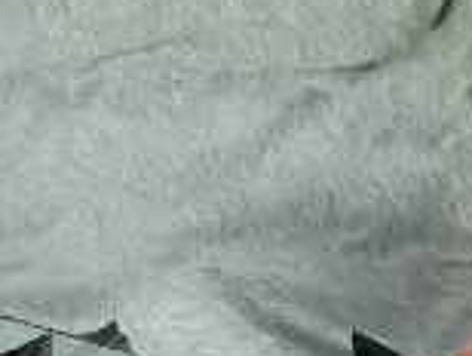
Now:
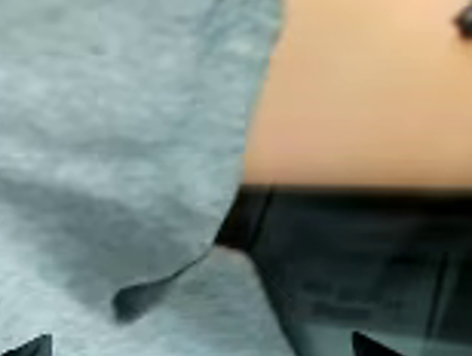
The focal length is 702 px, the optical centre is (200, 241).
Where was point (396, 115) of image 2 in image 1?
out of view
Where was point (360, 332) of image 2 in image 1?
on the gripper
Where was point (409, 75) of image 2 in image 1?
out of view
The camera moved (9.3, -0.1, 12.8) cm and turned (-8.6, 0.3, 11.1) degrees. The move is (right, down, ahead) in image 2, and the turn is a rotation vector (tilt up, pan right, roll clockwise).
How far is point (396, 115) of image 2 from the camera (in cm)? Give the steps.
Match in image 1: out of view, so can't triangulate
Depth by eye ≈ 14.2 cm
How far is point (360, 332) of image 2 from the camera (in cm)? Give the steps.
Match in image 1: it moves with the camera, so can't triangulate
Depth by eye ≈ 19.5 cm
